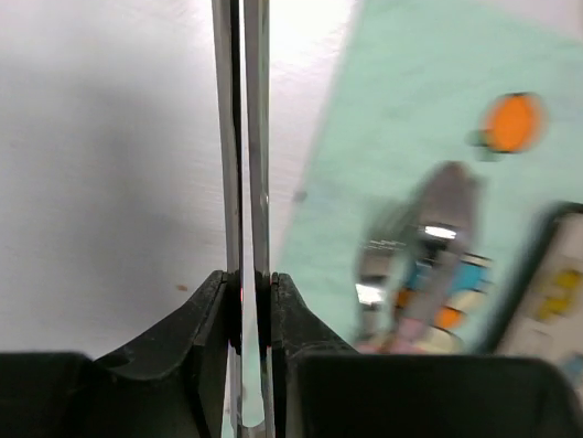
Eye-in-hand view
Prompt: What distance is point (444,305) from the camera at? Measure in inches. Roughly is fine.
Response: Close to 11 in.

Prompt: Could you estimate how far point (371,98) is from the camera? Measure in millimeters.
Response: The depth is 225 mm.

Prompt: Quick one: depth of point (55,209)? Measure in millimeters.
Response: Close to 200 mm.

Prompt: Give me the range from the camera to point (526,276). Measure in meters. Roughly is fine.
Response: Depth: 0.29 m.

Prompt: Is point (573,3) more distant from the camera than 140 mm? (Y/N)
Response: Y

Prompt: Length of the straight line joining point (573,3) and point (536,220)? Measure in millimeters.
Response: About 122 mm, straight-line.

